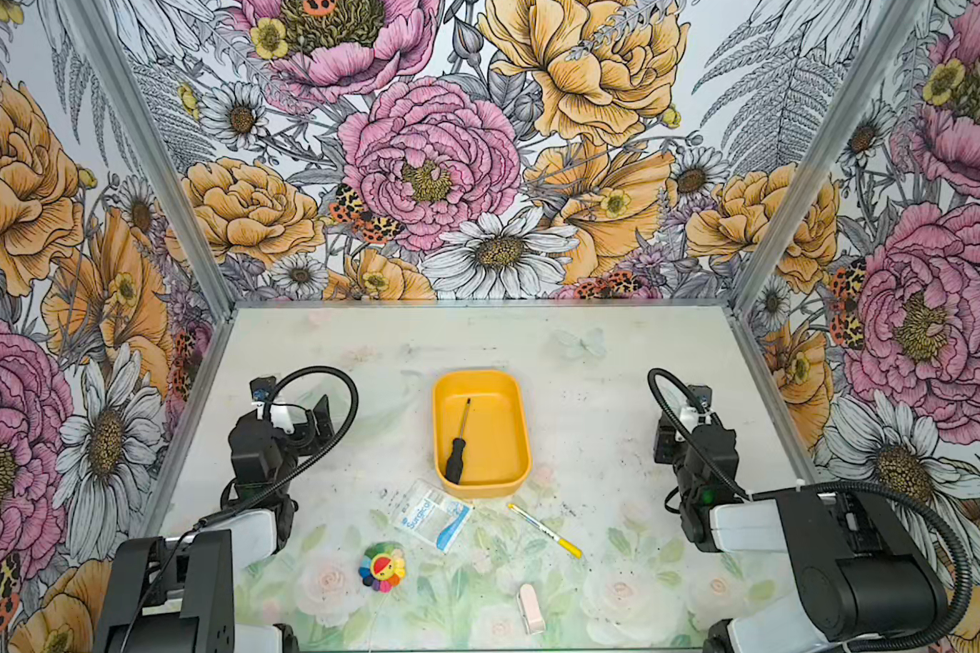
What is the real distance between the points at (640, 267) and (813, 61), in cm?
46.8
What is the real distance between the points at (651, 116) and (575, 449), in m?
0.608
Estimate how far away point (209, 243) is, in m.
1.149
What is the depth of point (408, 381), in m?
1.115
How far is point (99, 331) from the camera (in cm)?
85.0
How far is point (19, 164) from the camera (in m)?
0.691
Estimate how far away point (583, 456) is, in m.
0.994
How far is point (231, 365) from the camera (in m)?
1.133
